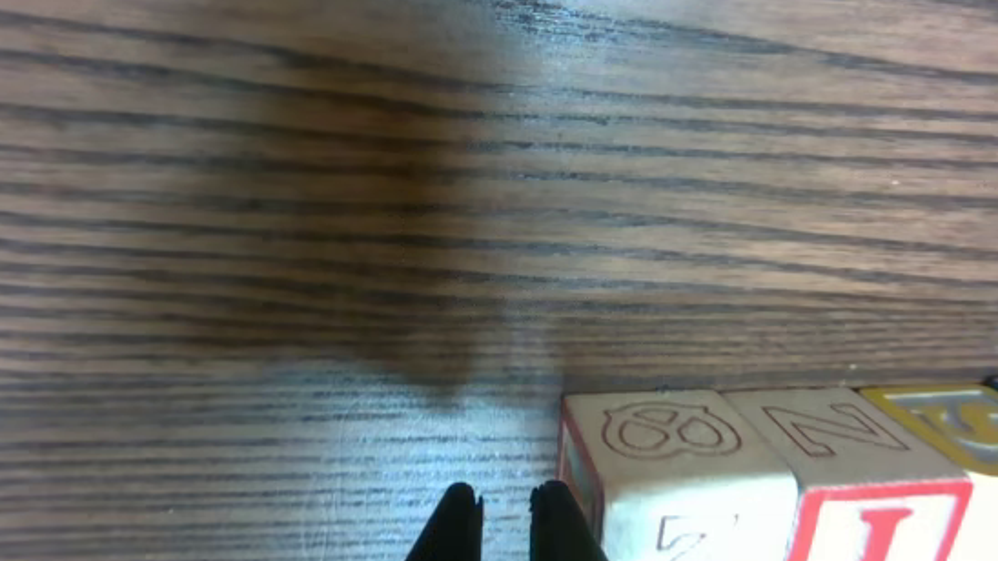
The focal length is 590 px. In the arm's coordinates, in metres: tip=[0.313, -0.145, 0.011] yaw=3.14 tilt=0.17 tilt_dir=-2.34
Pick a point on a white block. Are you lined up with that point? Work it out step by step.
White block: at (680, 479)
Spot straight below the gripper: (480, 446)
Offset right in the image ≈ 0.027 m
Offset up in the image ≈ 0.011 m (measured parallel to the ground, though from here the point appears below the landing spot)
Image right, in the arm's axes = (cos(yaw), sin(yaw)) = (cos(3.14), sin(3.14)) = (-1.000, 0.002)
Image up, in the arm's axes = (-sin(yaw), cos(yaw)) = (-0.002, -1.000)
Move = offset right × image right + offset up × image up = 0.027 × (-1.000, 0.002) + 0.011 × (-0.002, -1.000) = (-0.027, -0.011) m
Target = tip + move = (0.313, -0.145) + (-0.027, -0.011) = (0.286, -0.156) m
Length of the move = √((-0.027)² + (-0.011)²) = 0.029 m
Lined up (within 0.02 m)? 0.029 ≥ 0.02, so no
